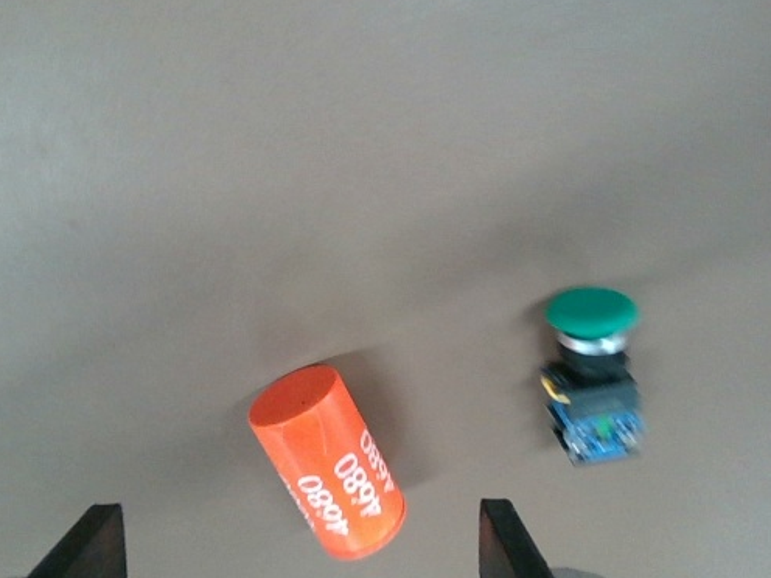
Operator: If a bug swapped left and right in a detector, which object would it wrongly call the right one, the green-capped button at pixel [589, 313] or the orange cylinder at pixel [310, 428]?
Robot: The orange cylinder.
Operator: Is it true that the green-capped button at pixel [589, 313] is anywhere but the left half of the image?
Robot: Yes.
